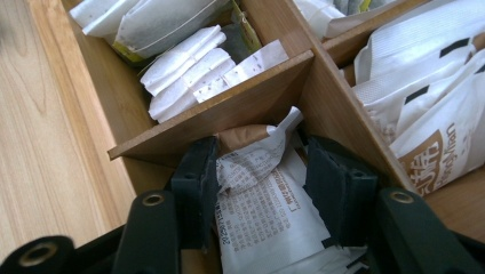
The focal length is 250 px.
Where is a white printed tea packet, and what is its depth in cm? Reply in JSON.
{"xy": [270, 56], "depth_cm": 9.6}
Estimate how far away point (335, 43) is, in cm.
7.6
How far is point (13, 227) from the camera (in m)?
0.153
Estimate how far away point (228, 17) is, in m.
0.127
